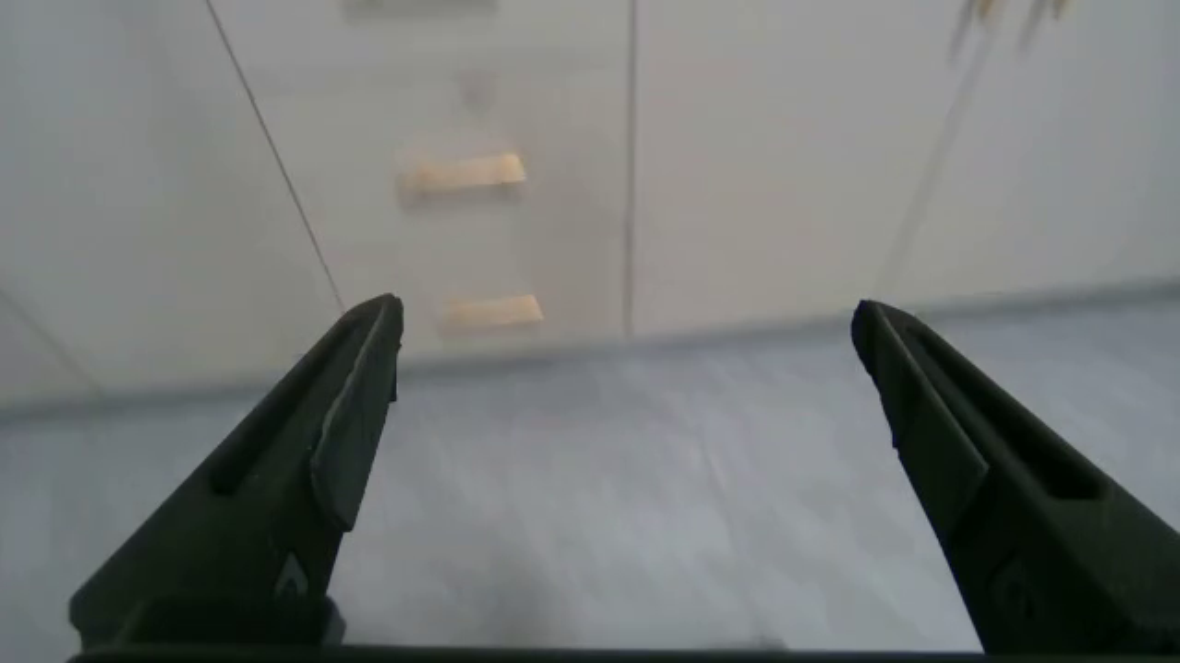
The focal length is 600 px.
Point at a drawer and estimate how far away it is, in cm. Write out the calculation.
Position in the image: (472, 245)
Edge pixels: (313, 228), (624, 203)
Apparent size = √((624 - 313)² + (228 - 203)²) = 312 px
Actual size ≈ 39.4 cm
Distance = focal length · actual size / apparent size = 600 · 39.4 / 312 = 75.8 cm
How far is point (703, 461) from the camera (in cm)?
94.6
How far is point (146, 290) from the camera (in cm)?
79.8
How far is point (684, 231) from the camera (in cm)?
83.2
